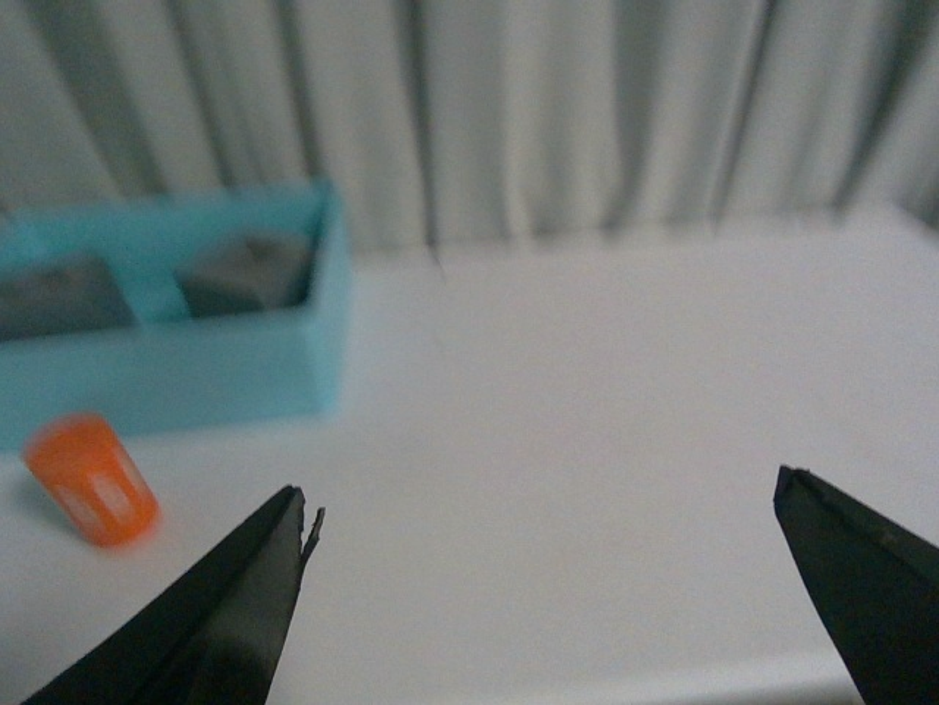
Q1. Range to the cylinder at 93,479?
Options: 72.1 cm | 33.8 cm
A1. 33.8 cm

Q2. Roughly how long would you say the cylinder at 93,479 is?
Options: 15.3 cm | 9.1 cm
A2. 9.1 cm

